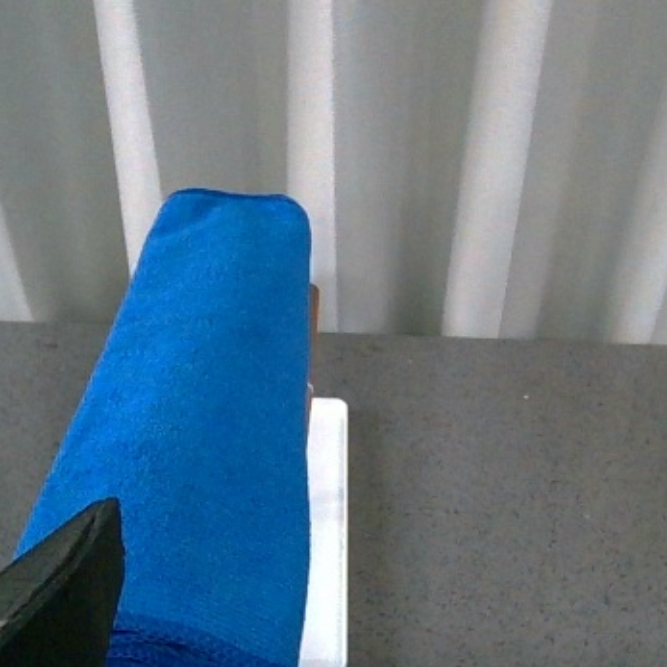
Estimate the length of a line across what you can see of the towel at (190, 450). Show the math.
True size ≈ 10.2 cm
Edge pixels: (62, 441), (306, 459)
Size in pixels = √((306 − 62)² + (459 − 441)²) = 245 px
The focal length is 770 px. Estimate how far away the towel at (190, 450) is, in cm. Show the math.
Distance = focal length × true size ÷ size in pixels = 770 × 10.2 ÷ 245 = 32.1 cm
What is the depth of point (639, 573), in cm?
46.7
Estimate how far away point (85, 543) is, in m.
0.089
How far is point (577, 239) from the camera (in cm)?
68.4
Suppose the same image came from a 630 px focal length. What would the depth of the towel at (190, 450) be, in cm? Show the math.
Distance = focal length × true size ÷ size in pixels = 630 × 10.2 ÷ 245 = 26.2 cm
